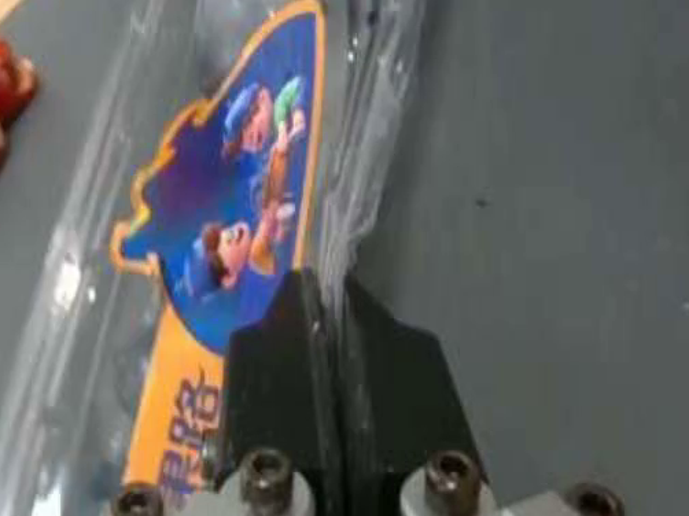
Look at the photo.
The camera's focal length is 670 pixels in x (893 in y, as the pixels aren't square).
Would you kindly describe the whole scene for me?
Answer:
A gripper with two dark fingers is at the bottom of the view, reaching over a plain grey surface. Between and beside its fingers is a clear package holding a blue and orange card printed with cartoon characters in blue caps. Part of a red object is visible at the left edge.
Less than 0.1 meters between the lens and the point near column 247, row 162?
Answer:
no
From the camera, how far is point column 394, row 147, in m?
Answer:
0.166
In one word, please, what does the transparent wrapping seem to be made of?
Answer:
Plastic
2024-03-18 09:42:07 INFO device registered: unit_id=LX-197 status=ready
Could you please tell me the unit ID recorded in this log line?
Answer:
The unit ID is LX-197.
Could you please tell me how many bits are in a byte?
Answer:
Eight bits
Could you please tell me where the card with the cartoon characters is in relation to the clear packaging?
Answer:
The card is inside the clear packaging.
